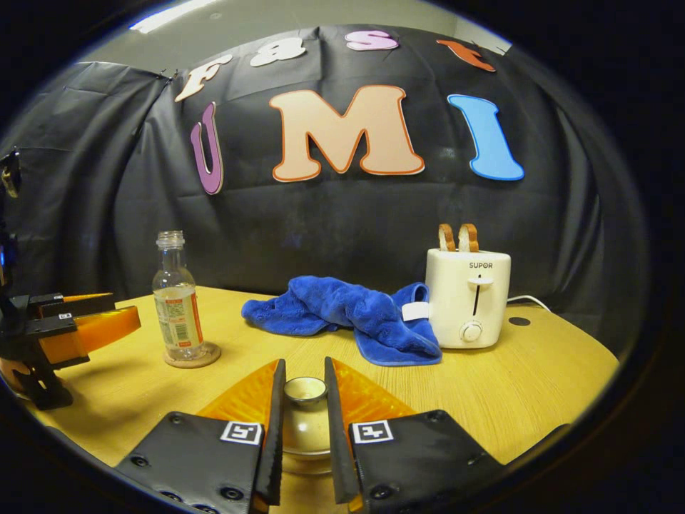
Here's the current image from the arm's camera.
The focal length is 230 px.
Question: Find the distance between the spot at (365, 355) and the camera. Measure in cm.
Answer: 31cm.

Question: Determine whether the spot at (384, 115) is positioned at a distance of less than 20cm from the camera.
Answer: No.

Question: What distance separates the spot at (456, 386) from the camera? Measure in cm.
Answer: 22cm.

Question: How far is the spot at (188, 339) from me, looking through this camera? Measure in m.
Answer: 0.24m.

